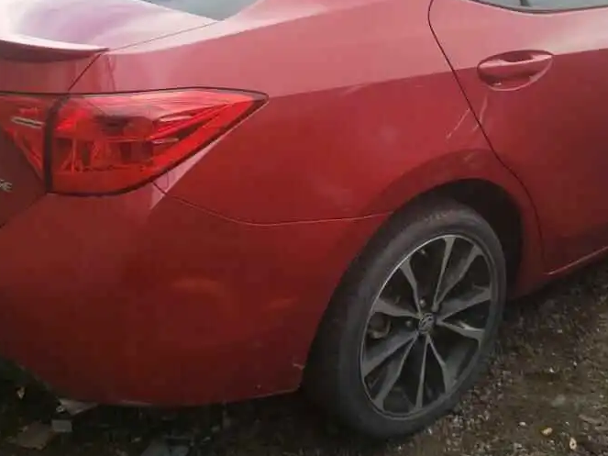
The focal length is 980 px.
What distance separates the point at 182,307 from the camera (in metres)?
2.28

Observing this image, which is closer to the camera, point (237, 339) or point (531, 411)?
point (237, 339)

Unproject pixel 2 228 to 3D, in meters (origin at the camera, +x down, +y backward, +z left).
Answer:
(0.00, -2.30, 0.69)

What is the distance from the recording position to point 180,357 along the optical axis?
2.35 metres

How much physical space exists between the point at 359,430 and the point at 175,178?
1010 mm

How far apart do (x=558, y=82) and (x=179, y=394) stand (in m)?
1.38

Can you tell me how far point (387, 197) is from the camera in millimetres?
2461

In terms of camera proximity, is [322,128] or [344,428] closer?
[322,128]

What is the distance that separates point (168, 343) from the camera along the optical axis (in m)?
2.31

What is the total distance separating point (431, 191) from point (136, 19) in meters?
0.91

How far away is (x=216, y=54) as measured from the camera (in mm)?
2213

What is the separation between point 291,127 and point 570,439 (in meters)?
1.33

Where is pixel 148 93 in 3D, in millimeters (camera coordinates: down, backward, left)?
(-292, -2121, 336)

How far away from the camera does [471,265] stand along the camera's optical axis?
2.89 meters

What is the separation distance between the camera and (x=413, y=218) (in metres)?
2.63

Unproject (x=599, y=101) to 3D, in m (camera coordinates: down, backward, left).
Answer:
(-0.39, -2.95, -0.91)

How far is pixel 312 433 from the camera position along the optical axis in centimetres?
292

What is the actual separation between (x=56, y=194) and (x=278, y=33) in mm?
628

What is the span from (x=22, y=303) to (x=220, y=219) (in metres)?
0.49

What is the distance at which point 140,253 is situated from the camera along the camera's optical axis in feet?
7.12
